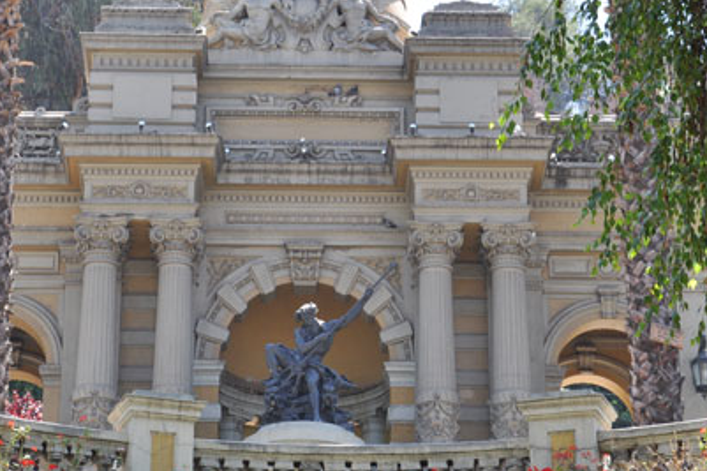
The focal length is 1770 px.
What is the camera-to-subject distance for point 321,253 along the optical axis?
30.1 meters

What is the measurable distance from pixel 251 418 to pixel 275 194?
384cm

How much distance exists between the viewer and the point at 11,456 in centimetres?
1625

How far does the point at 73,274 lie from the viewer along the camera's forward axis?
3011cm

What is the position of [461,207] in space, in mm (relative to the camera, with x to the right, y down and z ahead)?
(1807, -475, 29812)

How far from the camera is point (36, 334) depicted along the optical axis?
3019 cm

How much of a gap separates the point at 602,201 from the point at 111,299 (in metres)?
17.4

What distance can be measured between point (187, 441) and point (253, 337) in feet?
49.6

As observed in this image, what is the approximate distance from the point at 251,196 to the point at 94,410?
15.9ft

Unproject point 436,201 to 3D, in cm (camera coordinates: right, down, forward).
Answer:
(139, -56, 2977)

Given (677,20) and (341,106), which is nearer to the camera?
(677,20)

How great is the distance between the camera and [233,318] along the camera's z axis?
3000cm

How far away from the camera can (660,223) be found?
40.7ft

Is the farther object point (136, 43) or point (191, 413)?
point (136, 43)

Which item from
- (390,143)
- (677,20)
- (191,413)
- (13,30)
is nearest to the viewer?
(677,20)

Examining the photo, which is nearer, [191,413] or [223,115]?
[191,413]

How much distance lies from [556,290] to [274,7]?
23.9ft

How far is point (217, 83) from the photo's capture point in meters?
31.8

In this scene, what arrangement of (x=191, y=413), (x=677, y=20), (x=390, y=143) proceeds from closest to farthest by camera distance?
(x=677, y=20) → (x=191, y=413) → (x=390, y=143)

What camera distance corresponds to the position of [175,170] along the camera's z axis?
2958 cm

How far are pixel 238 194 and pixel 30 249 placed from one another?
368cm

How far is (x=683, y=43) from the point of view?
39.4ft

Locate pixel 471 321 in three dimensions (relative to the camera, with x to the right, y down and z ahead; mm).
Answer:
(2011, 1469, 30294)
